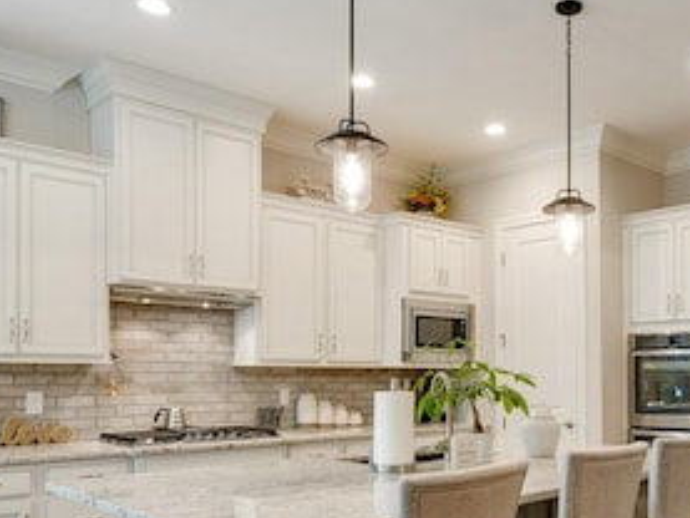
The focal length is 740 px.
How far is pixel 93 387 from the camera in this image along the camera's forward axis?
464 cm

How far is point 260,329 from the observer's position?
4.97 metres

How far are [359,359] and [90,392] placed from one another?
5.69 ft

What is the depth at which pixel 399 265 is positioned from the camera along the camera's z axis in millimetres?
5483

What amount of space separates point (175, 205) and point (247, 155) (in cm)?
59

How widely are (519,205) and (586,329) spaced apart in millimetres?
1175

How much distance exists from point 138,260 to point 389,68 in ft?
5.77

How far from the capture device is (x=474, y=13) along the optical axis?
3.63 m

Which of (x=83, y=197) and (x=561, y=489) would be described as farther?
(x=83, y=197)

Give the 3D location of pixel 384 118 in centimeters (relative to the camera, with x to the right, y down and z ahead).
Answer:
(30, -91, 514)

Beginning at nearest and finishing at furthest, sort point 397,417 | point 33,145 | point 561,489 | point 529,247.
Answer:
point 561,489 < point 397,417 < point 33,145 < point 529,247

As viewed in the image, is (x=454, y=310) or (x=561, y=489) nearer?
(x=561, y=489)

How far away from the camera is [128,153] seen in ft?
14.9

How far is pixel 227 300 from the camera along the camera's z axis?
501 centimetres

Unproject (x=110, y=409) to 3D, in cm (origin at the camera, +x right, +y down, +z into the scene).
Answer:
(-135, 92, 468)

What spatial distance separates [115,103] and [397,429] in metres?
2.68

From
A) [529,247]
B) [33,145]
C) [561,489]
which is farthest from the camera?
[529,247]

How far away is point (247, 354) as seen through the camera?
5.05 metres

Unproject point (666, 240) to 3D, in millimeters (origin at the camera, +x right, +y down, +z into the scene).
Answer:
(2235, -141, 4918)

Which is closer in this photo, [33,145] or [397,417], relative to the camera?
[397,417]

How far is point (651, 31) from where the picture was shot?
12.0 feet

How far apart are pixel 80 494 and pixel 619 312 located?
12.7 ft

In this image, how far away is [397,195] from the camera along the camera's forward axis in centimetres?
617
